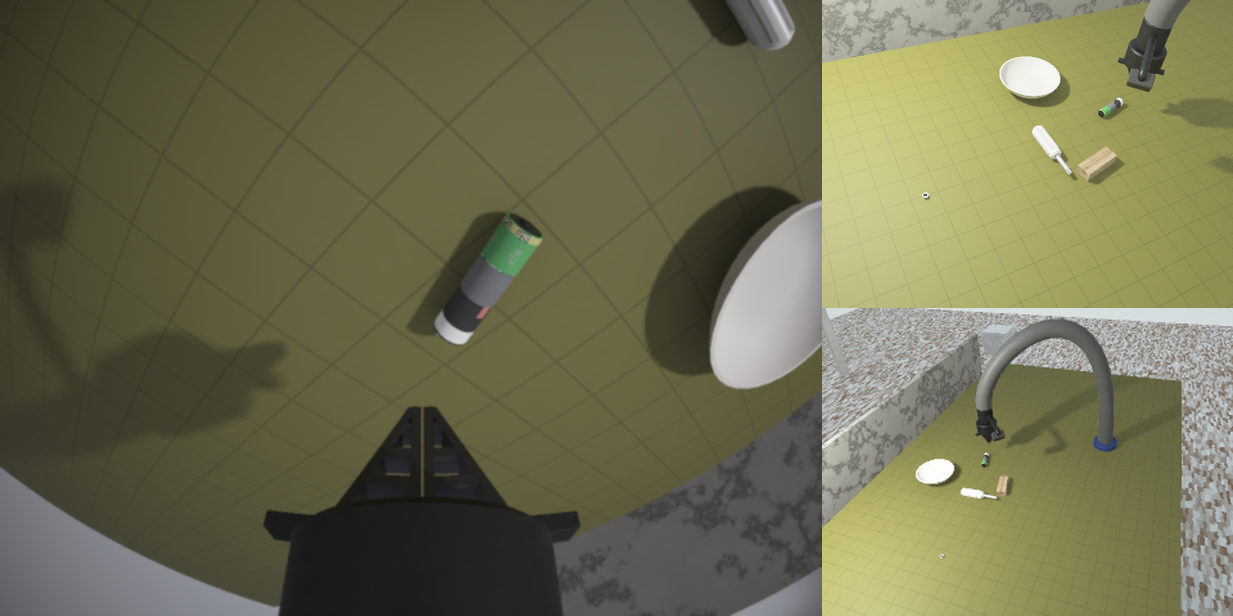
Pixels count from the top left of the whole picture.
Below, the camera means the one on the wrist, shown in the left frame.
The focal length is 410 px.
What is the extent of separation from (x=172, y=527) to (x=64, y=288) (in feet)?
1.35

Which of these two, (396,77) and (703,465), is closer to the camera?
(396,77)

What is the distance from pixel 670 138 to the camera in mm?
142

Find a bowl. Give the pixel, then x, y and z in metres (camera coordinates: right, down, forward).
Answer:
(771, 300), at (0.226, -0.004, 0.185)

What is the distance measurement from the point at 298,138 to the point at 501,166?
0.08 metres

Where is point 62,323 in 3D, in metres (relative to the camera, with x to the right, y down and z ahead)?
(-0.252, 0.012, 0.218)

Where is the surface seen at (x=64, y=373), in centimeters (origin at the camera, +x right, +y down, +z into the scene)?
(-29.3, 5.6, 25.2)

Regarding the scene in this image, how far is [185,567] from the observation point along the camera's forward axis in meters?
0.59

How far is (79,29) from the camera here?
111 mm

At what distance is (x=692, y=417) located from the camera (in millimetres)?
257

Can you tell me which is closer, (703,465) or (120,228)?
(120,228)

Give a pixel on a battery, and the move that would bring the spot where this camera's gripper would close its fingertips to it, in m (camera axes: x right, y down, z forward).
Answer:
(487, 278), offset (0.028, -0.049, 0.031)

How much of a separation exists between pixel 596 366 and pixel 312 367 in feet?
0.55

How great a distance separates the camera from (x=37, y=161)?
0.483 feet

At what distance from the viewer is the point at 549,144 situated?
0.491 feet

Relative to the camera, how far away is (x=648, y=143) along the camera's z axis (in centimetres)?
14.5

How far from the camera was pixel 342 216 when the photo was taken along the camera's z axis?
17.2 cm

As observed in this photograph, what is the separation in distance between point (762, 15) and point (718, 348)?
0.18 meters

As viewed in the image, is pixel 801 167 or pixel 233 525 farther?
pixel 233 525
